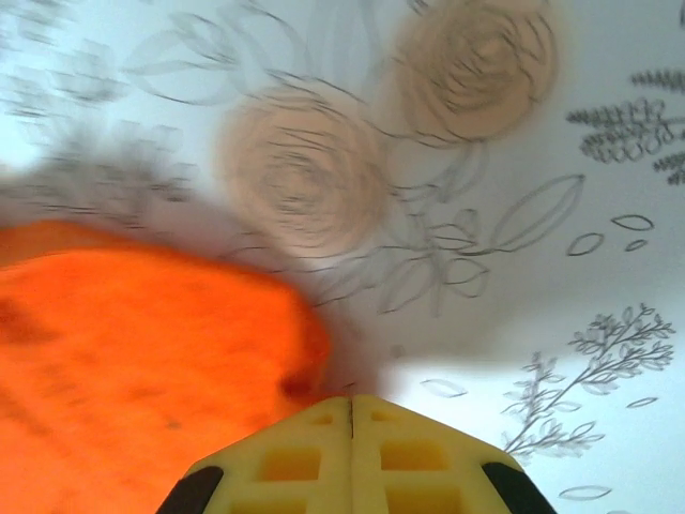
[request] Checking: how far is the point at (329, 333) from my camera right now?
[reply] 10.6 centimeters.
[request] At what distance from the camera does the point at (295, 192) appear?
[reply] 9.2 centimeters.
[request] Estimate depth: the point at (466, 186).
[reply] 8.2 centimeters.
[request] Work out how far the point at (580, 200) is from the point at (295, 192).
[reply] 5.7 centimeters.
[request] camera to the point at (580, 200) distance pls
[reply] 7.7 centimeters.
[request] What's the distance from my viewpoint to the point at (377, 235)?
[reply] 9.1 centimeters.
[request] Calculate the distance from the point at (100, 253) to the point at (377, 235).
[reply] 7.3 centimeters.
